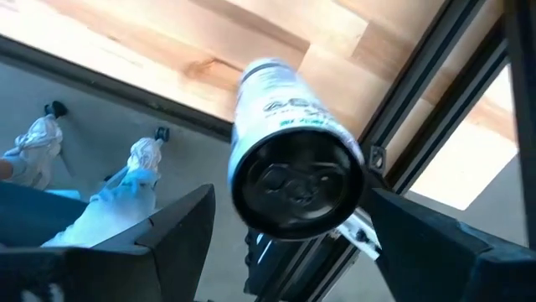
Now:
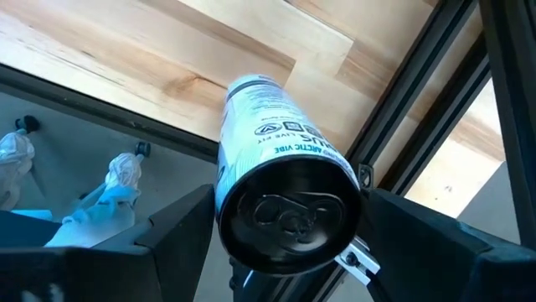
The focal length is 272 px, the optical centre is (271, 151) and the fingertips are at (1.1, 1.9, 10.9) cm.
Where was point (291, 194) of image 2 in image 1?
[296, 164]
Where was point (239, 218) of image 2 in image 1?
[249, 186]
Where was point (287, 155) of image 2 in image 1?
[290, 128]
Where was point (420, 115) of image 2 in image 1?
[435, 97]
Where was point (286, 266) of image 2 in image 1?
[295, 232]
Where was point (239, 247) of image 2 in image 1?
[252, 213]
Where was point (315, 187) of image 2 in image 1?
[318, 157]
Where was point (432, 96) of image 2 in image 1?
[449, 78]
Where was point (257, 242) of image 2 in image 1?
[267, 209]
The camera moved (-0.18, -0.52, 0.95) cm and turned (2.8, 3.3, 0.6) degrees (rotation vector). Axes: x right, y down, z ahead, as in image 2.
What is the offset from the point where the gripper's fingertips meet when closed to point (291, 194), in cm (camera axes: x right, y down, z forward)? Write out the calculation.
Same point in image 1: (296, 164)
Lens distortion: small
With the camera's turn undone = (296, 164) rotated by (-2.8, -3.3, -0.6) degrees = (281, 177)
Parallax in y = 177 - 194 = -17 px
Pixels from centre = 177 - 151 = 26 px
Depth = (focal length * move down - pixels from centre * move ahead) / parallax = (272 * (-0.52) - 26 * 0.95) / (-17) = (-141.44 - 24.7) / (-17) = -166.14 / (-17) = 9.8 cm
Right of the camera = (x - centre x) * depth / focal length = (291 - 271) * 9.8 / 272 = 0.7 cm
Down from the camera = (y - centre y) * depth / focal length = (194 - 151) * 9.8 / 272 = 1.5 cm
From the fingertips = (right, down, depth) - fingertips = (0.7, 1.5, 9.8) - (1.1, 1.9, 10.9) = (-0.4, -0.4, -1.1) cm
Is that point where the fingertips would close? yes
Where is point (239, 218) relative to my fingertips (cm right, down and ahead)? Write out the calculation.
Same point in image 1: (249, 186)
Lens distortion: small
With the camera's turn undone = (249, 186) rotated by (-2.8, -3.3, -0.6) degrees = (233, 200)
Parallax in y = 200 - 218 = -18 px
Pixels from centre = 200 - 151 = 49 px
Depth = (focal length * move down - pixels from centre * move ahead) / parallax = (272 * (-0.52) - 49 * 0.95) / (-18) = (-141.44 - 46.55) / (-18) = -187.99 / (-18) = 10.4 cm
Right of the camera = (x - centre x) * depth / focal length = (239 - 271) * 10.4 / 272 = -1.2 cm
Down from the camera = (y - centre y) * depth / focal length = (218 - 151) * 10.4 / 272 = 2.6 cm
From the fingertips = (right, down, depth) - fingertips = (-1.2, 2.6, 10.4) - (1.1, 1.9, 10.9) = (-2.3, 0.7, -0.5) cm
Is that point where the fingertips would close? maybe
